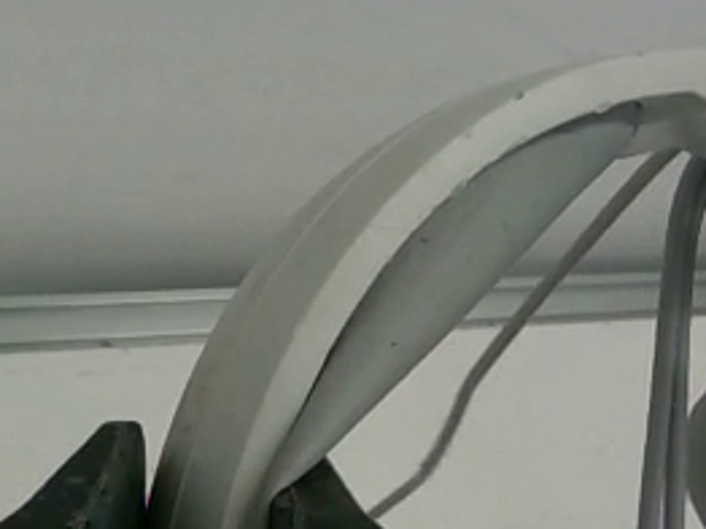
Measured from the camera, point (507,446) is 80.5 centimetres away.
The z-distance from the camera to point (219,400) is 11.8 centimetres.
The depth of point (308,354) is 11.8 centimetres.
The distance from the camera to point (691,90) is 15.3 centimetres.
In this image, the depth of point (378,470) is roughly 75.5 centimetres.
